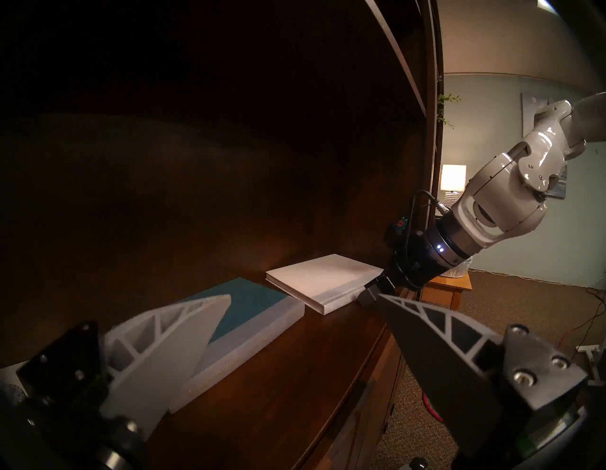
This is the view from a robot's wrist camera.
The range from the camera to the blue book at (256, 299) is 38 centimetres.
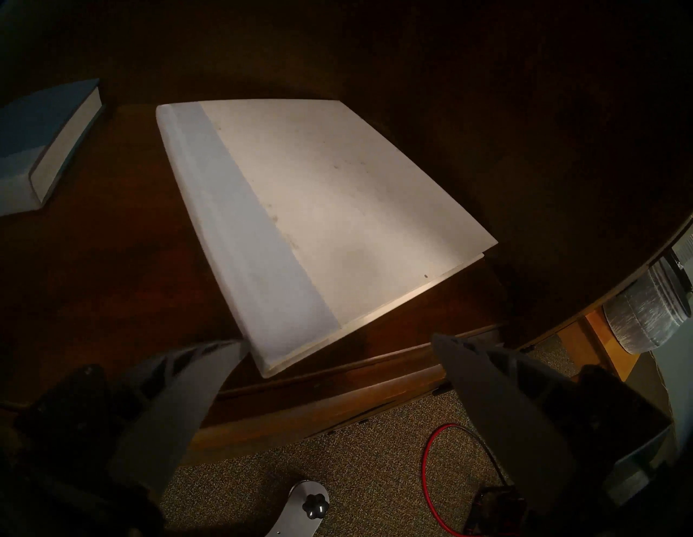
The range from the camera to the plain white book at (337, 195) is 18 centimetres.
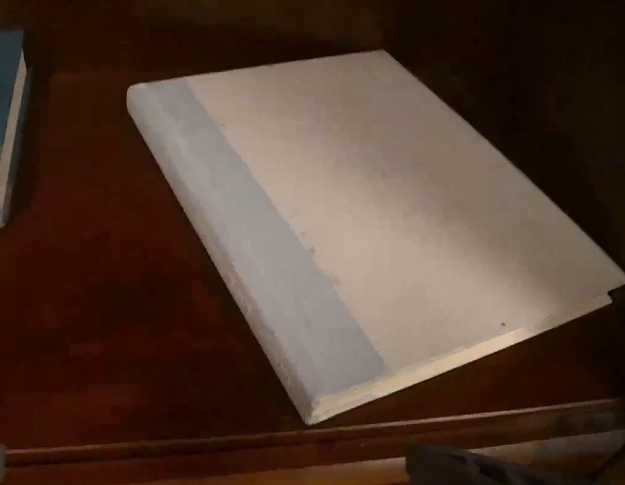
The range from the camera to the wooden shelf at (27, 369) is 23 centimetres.
